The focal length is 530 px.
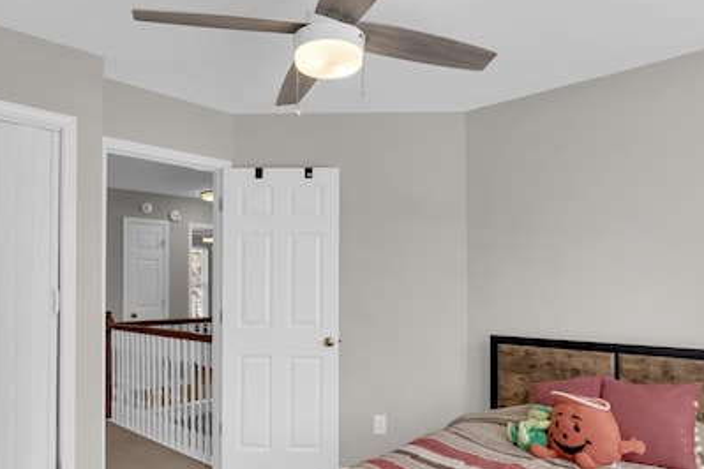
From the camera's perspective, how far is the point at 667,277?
288cm

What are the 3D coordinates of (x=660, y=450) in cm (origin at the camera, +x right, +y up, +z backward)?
(128, -91, -224)

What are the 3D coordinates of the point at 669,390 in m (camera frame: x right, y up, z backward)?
(1.40, -0.70, -2.41)

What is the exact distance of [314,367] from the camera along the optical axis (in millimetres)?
3507

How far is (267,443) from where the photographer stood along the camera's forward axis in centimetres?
342

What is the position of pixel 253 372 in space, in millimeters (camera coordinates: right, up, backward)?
(-676, -942, -3472)

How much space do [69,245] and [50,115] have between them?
0.64m

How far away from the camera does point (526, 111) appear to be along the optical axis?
11.4 ft

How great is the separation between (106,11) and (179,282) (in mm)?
5211

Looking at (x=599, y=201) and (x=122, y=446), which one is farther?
(x=122, y=446)

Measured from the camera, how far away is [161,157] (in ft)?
10.8

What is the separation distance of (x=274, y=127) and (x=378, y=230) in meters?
1.02

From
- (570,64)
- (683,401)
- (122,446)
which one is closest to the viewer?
(683,401)

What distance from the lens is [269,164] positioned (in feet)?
12.2

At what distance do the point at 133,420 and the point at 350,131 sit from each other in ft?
10.7

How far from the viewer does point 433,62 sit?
215 cm

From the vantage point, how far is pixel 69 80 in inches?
104

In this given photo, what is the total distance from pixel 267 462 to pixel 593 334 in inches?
85.9

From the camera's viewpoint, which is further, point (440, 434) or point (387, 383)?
point (387, 383)

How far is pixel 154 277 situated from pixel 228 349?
12.4ft

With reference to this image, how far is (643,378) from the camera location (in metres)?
2.83

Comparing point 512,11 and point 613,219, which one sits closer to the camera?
point 512,11

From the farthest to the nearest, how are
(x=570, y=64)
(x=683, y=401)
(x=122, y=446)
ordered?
(x=122, y=446) > (x=570, y=64) > (x=683, y=401)
